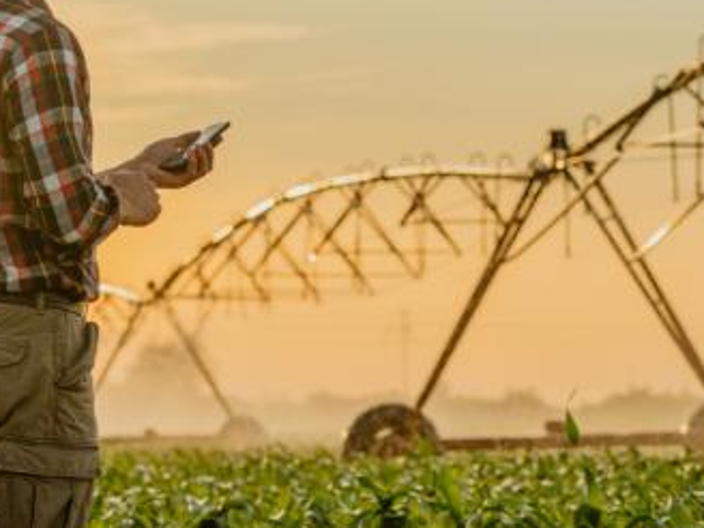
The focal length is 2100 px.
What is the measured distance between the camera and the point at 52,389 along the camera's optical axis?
5686 millimetres

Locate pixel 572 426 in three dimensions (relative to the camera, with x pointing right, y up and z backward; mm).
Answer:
(988, -729, -9419)

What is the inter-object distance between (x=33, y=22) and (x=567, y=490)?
8.09 meters

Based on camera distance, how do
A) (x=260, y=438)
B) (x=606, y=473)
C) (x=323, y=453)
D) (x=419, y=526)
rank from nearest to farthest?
1. (x=419, y=526)
2. (x=606, y=473)
3. (x=323, y=453)
4. (x=260, y=438)

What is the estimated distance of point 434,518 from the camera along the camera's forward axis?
929cm

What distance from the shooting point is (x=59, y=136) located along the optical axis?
548 centimetres

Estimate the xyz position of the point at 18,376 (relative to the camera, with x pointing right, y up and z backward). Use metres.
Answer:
(-0.88, -0.30, -5.63)

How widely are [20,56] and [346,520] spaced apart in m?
4.85

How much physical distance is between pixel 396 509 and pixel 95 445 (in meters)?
3.69

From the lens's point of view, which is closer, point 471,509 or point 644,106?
point 471,509

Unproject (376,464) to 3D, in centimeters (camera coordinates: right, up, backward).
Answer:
(20, -161, -1688)

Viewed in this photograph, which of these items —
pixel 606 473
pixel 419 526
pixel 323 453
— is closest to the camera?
pixel 419 526

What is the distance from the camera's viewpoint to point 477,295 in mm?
21936

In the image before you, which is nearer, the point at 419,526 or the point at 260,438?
the point at 419,526

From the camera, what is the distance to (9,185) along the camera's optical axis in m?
5.58

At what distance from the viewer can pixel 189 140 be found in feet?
19.0

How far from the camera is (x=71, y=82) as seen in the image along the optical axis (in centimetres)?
555

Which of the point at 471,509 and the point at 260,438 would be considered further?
the point at 260,438

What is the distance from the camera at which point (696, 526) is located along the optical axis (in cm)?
965

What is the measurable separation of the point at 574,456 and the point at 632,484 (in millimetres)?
4992

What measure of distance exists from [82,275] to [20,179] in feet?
1.03

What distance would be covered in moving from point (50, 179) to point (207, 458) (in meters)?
15.5

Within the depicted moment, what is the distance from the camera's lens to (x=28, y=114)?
5.48 metres
